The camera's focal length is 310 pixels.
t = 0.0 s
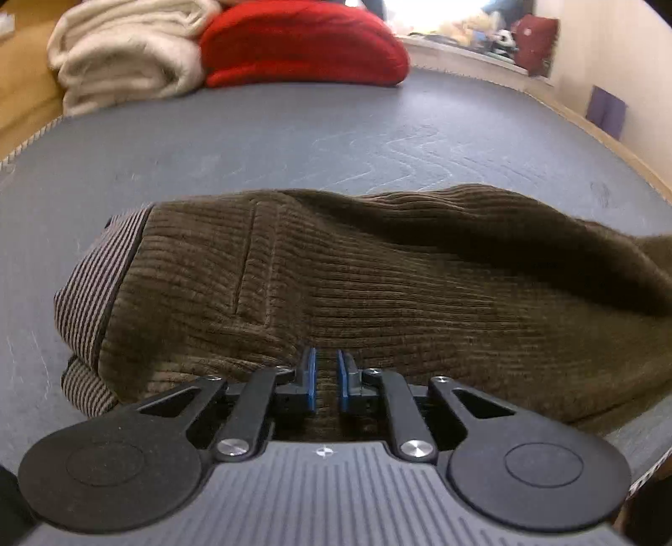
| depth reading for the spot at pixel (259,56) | 67.0 cm |
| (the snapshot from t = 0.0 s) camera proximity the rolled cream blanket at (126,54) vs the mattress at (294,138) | The mattress |
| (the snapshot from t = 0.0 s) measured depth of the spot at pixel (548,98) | 104.4 cm |
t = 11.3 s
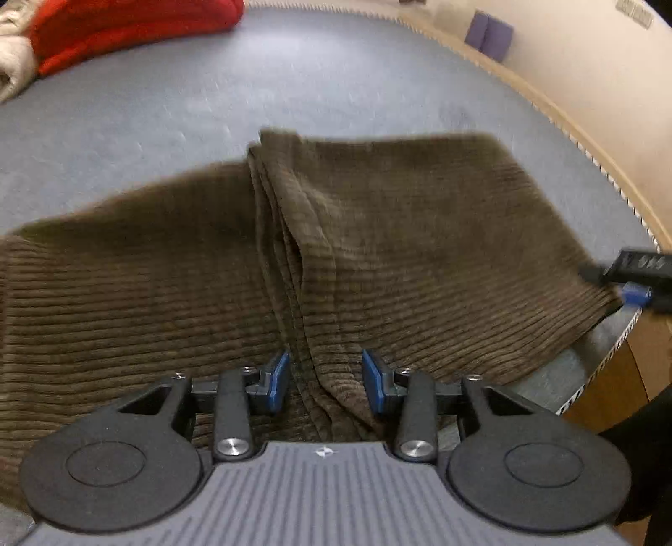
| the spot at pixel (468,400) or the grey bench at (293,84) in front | The spot at pixel (468,400) |
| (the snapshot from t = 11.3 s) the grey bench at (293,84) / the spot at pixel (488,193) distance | 32.4 cm |
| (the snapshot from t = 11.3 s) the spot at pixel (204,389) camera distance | 9.1 cm |
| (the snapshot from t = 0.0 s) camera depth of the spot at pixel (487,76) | 115.3 cm |
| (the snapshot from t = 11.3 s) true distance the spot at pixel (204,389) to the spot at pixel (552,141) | 78.6 cm |
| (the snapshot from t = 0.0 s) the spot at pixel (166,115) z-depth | 55.5 cm |
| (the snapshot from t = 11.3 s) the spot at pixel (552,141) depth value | 52.5 cm |
